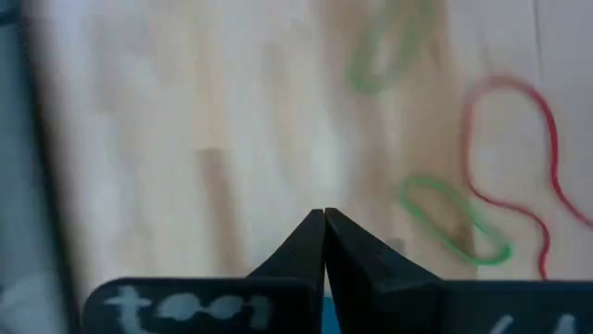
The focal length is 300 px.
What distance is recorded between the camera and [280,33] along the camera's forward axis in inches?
8.74

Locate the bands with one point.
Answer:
(454, 220)

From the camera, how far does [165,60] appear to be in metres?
0.263

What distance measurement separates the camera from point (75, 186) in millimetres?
321

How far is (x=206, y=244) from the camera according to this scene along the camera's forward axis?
0.265m

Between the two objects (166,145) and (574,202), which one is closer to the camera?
(574,202)

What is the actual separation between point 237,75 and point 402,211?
0.161m

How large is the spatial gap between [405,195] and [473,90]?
0.076m

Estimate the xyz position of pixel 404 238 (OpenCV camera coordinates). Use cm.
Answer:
(7.2, 4.7, 20.3)

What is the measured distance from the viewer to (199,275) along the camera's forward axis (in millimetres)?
270

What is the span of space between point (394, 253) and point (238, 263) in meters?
0.206

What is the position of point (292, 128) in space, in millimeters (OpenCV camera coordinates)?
(-5, -31, 225)

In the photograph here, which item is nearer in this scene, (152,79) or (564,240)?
(564,240)

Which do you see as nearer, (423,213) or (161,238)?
(423,213)

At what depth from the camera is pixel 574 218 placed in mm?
168

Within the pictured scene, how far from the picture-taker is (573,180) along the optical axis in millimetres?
167

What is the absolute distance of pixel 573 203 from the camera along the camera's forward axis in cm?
16.8
